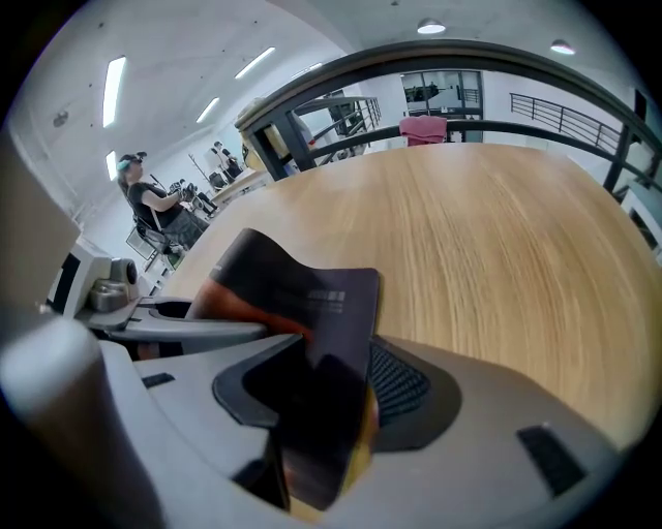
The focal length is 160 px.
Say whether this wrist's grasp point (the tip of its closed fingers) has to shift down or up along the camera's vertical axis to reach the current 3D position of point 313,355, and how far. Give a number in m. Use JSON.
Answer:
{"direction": "down", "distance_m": 0.027}

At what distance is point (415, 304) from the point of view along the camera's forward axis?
0.111 meters

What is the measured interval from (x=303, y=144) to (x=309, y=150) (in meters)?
0.033

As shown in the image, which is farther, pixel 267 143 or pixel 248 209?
pixel 267 143

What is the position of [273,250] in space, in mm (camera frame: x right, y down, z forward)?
(-57, -9, 138)

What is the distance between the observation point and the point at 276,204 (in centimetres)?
33.5

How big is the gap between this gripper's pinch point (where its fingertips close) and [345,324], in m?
0.028

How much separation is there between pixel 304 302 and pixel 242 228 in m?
0.286

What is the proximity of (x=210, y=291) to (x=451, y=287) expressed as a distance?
190 millimetres

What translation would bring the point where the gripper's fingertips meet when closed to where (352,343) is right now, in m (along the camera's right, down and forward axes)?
(0.020, 0.013, 0.007)

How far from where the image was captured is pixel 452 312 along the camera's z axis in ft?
0.315

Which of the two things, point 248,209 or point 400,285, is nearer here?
point 400,285

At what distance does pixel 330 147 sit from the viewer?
45.6cm

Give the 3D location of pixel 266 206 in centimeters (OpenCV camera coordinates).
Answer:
(-17.0, -13.4, 35.6)

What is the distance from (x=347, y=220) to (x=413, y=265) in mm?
107

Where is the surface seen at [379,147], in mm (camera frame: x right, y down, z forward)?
(732, -1889, 2219)

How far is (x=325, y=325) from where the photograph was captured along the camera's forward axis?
129 millimetres

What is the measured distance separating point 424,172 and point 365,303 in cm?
23.4

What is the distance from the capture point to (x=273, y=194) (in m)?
0.390

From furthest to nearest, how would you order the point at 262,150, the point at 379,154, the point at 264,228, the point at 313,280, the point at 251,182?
the point at 251,182
the point at 262,150
the point at 379,154
the point at 264,228
the point at 313,280

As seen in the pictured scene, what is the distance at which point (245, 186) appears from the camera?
1.014m

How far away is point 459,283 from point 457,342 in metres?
0.047

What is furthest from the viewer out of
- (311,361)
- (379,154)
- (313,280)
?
(379,154)

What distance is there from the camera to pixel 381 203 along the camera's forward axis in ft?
0.660

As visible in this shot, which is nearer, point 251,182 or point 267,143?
point 267,143

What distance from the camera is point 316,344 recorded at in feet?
0.419

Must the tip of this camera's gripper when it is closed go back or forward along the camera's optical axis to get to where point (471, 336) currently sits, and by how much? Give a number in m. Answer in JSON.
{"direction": "back", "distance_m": 0.026}
